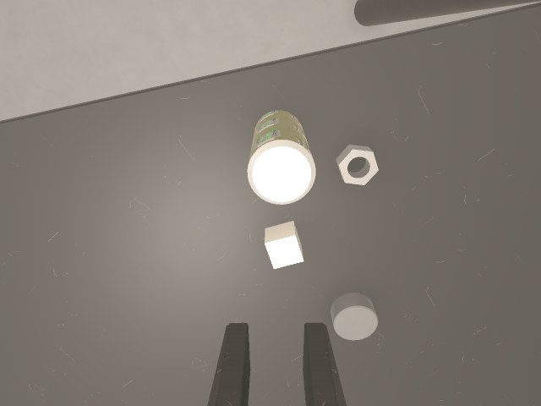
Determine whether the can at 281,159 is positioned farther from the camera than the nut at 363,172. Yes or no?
No
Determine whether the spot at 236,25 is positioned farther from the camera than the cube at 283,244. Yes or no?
Yes
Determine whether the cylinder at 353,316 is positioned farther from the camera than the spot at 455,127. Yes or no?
Yes
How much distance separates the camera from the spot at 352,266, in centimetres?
Somewhere near 47.1 cm.
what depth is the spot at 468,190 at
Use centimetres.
I'd estimate 42.8 cm.
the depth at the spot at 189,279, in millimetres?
Estimated at 480 mm.
